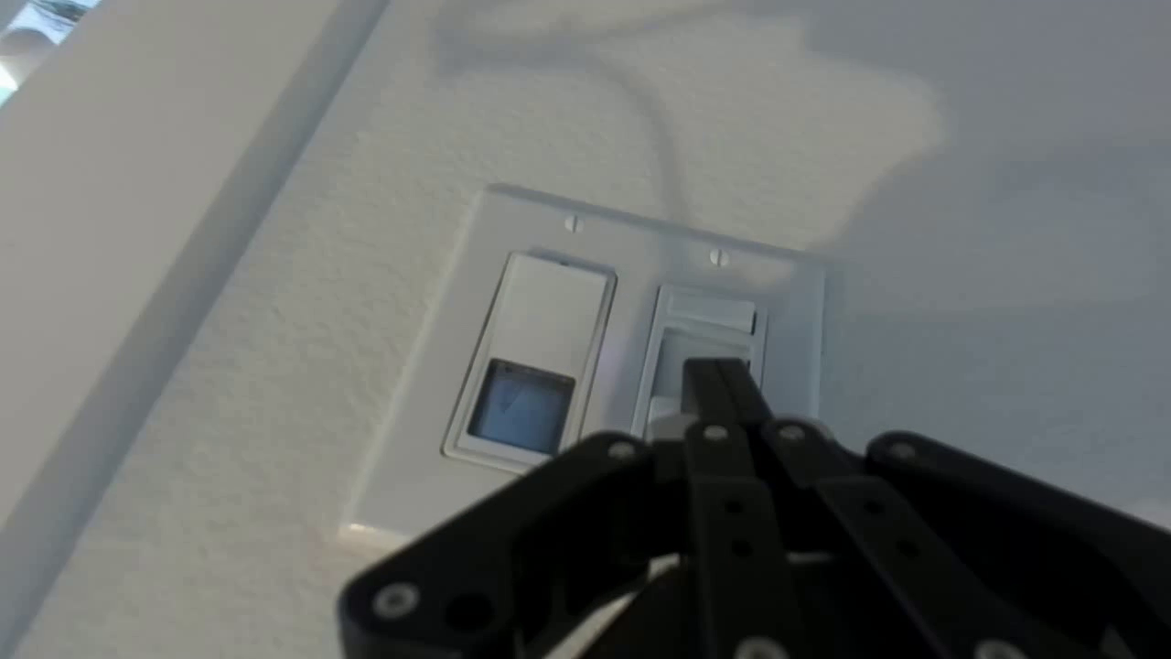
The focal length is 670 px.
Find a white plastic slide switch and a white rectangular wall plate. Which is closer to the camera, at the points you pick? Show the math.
White plastic slide switch: pixel (531, 373), depth: about 18.3 cm
White rectangular wall plate: pixel (714, 286), depth: about 20.6 cm
Comparison: 18.3 < 20.6
Closer to the camera: white plastic slide switch
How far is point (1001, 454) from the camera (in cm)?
19.3
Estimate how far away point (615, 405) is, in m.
0.181
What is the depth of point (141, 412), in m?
0.171
